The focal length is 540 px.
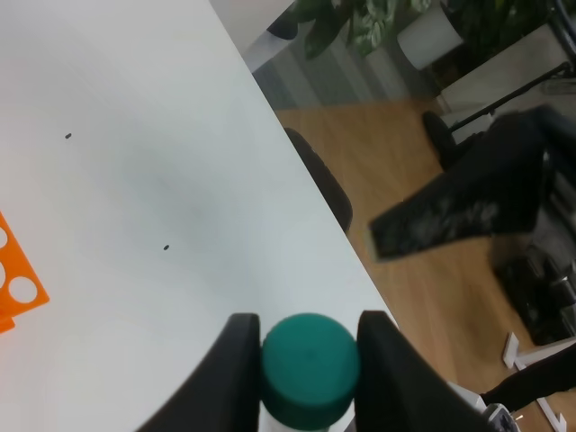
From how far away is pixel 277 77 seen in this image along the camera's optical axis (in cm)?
264.3

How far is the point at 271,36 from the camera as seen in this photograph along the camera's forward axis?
146.2 cm

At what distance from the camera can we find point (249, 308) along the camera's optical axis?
1.771 ft

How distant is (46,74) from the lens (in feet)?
1.58

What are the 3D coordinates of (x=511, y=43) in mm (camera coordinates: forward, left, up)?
(4319, -1712, 1377)

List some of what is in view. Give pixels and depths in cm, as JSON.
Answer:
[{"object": "teal cap", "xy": [310, 364], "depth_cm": 10.7}]

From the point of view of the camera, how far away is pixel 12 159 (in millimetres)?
418

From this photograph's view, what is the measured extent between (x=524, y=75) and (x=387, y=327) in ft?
15.27

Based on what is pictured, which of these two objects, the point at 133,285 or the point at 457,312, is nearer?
the point at 133,285

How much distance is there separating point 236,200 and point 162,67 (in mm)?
173

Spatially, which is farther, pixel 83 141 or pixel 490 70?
pixel 490 70

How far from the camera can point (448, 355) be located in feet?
8.76

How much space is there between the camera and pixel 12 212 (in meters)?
0.40

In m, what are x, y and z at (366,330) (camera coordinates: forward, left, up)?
(0.109, -0.015, -0.022)

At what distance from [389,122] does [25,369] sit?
133.91 inches

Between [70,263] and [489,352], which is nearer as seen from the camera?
[70,263]

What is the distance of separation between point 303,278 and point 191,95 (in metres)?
0.25

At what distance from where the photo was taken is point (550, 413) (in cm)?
325.2
